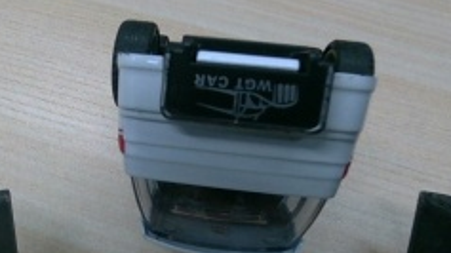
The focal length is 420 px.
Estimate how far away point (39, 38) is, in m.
0.136
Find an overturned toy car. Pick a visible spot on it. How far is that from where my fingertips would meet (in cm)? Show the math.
Where the fingertips would meet: pixel (205, 202), depth ≈ 11.2 cm
Overturned toy car: pixel (242, 145), depth ≈ 5.7 cm
Ahead = object depth - fingertip depth = 5.7 - 11.2 = -5.5 cm
Right of the fingertips ≈ 0.1 cm
Down from the fingertips ≈ -1.1 cm
Distance = √(ahead² + right² + down²) = √((-5.5)² + 0.1² + (-1.1)²) = 5.6 cm
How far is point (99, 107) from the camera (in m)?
0.122
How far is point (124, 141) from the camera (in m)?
0.058
